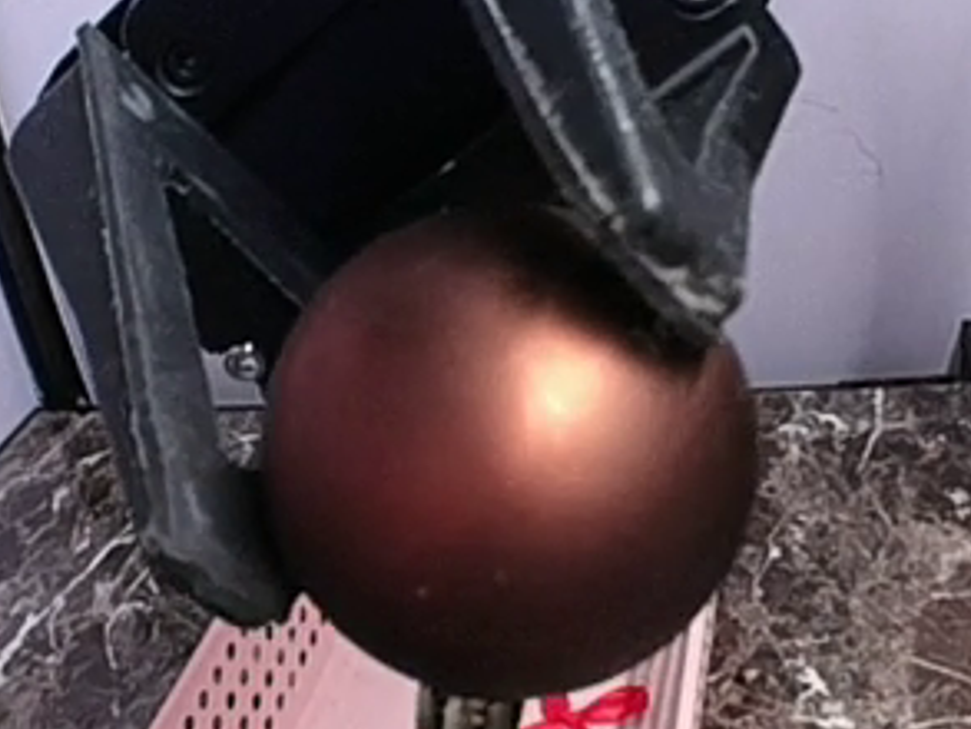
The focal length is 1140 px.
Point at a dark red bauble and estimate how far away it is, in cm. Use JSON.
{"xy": [508, 448], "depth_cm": 8.6}
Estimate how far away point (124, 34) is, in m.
0.143
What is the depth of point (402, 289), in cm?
9.3
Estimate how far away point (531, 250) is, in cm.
9.3
